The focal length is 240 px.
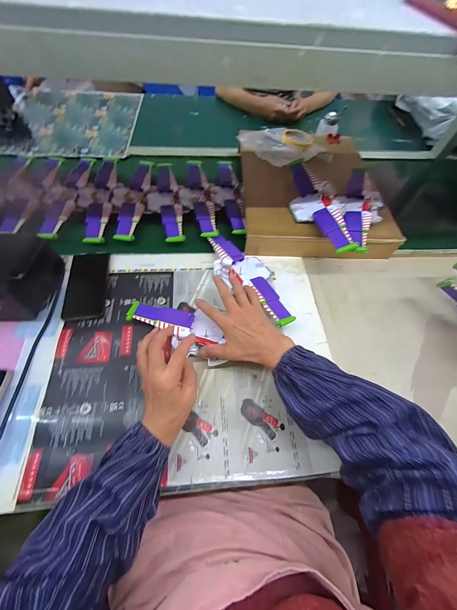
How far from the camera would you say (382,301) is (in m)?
0.519

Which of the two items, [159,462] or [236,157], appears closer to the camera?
[159,462]

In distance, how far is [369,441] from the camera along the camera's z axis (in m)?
0.277

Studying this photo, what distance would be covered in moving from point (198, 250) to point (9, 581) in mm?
566

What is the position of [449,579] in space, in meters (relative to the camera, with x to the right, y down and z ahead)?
(0.162, 0.201, 0.178)

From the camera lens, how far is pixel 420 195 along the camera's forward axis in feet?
3.081

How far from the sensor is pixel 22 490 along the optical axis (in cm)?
32.8

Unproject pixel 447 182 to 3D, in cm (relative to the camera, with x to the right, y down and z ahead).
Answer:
(78.4, -43.9, 86.9)

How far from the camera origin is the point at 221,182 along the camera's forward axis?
65.7 centimetres

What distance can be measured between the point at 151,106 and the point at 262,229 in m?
0.751

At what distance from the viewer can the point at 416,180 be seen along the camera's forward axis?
0.907m

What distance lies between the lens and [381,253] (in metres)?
0.546

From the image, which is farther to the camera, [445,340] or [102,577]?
[445,340]

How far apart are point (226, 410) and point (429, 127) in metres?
1.121

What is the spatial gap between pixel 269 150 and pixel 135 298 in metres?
0.548

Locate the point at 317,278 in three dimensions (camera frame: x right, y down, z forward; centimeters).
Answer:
(20.0, -6.0, 54.5)

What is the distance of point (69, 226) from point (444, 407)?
2.712ft

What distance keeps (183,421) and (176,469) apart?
0.235 ft

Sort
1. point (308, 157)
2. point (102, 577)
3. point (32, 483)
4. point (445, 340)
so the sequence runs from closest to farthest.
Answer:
point (102, 577), point (32, 483), point (445, 340), point (308, 157)

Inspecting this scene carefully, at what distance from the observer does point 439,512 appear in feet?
0.701

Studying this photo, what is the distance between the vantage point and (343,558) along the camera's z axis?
1.195 feet

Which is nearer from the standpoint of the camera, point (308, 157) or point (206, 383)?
point (206, 383)

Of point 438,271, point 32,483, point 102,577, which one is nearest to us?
point 102,577
